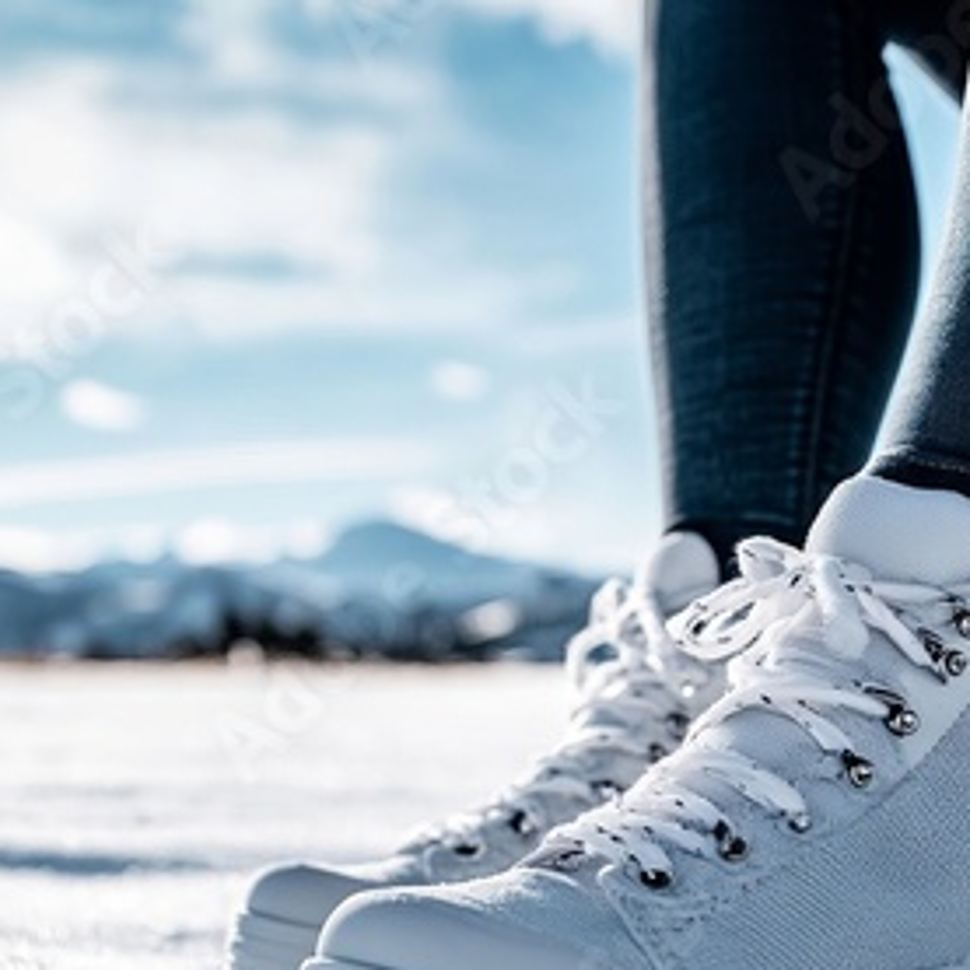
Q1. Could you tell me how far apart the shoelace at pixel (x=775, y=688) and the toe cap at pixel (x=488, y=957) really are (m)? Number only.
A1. 0.150

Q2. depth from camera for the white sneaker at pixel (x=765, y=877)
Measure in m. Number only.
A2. 0.863

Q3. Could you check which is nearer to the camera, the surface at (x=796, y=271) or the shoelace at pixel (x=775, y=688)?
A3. shoelace at pixel (x=775, y=688)

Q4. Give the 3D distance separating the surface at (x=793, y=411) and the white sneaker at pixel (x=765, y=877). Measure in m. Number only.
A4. 0.320

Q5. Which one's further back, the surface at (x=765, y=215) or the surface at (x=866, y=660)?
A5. surface at (x=765, y=215)

